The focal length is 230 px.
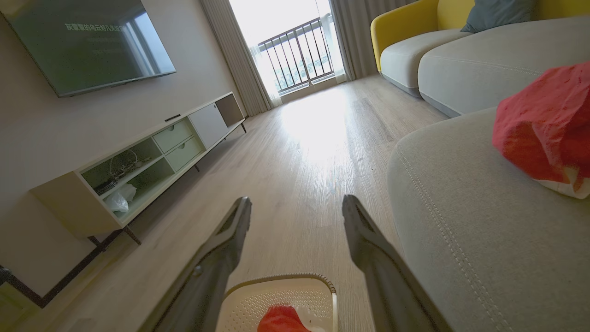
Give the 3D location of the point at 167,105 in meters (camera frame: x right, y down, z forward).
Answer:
(-1.166, -0.559, 2.081)

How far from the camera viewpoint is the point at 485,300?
0.646ft

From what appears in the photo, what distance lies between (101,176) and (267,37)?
9.569 ft

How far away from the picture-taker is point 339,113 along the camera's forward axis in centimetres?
210.3

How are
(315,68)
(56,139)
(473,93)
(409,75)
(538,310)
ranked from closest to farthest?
(538,310), (473,93), (56,139), (409,75), (315,68)

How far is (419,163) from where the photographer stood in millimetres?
400

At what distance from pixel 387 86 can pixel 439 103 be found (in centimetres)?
113.0

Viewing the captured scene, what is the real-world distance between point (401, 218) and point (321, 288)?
222 millimetres

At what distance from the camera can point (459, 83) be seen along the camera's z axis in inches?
38.90

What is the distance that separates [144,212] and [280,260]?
1.378 meters

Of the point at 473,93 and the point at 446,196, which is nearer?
the point at 446,196

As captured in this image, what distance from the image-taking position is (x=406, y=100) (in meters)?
1.765

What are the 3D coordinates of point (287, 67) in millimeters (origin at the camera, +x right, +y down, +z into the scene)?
(-97, -1530, 3533)

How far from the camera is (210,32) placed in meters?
3.162

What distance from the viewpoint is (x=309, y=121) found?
221.7cm

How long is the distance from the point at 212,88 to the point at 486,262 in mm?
3118

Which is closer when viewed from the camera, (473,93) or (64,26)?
(473,93)

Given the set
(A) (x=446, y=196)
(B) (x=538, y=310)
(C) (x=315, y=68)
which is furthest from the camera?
(C) (x=315, y=68)

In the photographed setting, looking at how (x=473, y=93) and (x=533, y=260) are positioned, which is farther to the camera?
(x=473, y=93)

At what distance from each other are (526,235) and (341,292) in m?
0.493

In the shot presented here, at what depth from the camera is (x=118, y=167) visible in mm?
1411

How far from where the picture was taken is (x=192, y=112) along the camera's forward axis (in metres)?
1.861

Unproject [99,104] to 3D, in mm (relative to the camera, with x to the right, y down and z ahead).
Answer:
(-1302, -411, 1489)
